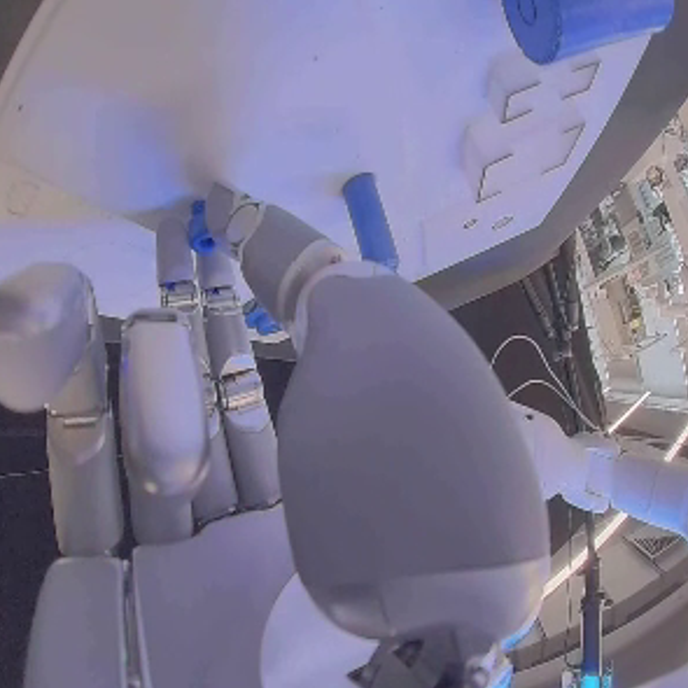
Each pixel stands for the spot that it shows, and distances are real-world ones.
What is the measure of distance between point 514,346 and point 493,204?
0.646 m

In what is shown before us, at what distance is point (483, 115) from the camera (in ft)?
0.450

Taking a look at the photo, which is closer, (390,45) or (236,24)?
(236,24)

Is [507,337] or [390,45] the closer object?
[390,45]

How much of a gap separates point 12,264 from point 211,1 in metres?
0.159

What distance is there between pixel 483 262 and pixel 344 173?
34.7 cm

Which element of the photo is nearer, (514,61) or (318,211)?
(514,61)

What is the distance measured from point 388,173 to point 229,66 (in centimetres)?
10.4

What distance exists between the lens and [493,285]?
661 millimetres

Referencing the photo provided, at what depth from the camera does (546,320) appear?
73.4 centimetres

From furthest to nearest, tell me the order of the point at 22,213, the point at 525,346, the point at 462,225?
the point at 525,346 > the point at 462,225 > the point at 22,213

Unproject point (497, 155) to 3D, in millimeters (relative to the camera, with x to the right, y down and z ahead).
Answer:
(82, -76, 143)

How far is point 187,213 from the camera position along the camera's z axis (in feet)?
0.400

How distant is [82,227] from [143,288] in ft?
0.230

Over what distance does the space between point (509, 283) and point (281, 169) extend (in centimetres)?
73.7

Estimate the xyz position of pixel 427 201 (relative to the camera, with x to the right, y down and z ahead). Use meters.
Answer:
(0.058, -0.076, 0.202)

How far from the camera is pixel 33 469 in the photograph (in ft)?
1.427

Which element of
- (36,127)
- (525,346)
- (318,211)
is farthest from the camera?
(525,346)

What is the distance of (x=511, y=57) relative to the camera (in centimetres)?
10.5

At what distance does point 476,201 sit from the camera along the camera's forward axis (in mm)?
181

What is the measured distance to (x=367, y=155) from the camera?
0.469 ft

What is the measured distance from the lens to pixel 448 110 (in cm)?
12.9

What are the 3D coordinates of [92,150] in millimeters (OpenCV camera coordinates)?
(-82, -51, 74)
